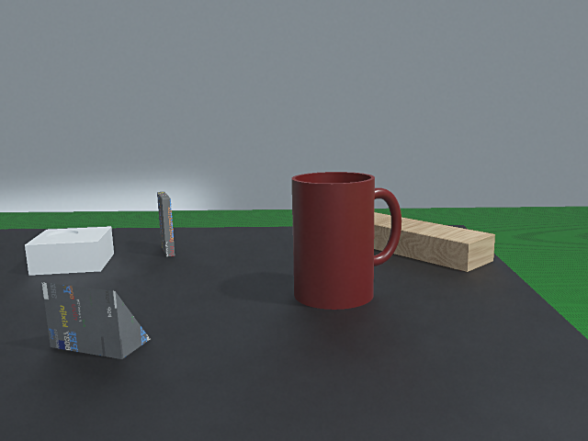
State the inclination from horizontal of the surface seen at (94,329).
90 deg.
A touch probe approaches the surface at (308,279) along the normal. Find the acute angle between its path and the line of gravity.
90 deg.
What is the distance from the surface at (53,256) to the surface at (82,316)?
21.0 centimetres.
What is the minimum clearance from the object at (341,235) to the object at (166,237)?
18.1 centimetres.
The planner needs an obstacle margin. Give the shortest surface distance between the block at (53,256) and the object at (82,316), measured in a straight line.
15.2 centimetres.
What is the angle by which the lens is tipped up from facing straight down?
77 deg.
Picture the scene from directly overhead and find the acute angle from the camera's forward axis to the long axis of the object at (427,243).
41 deg.
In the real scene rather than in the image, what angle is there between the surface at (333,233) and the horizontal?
90 deg.
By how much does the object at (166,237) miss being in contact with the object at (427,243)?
20.1 centimetres.
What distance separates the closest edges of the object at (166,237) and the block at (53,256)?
5.5 centimetres.
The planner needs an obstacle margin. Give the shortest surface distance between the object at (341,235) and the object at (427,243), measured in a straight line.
7.1 centimetres.
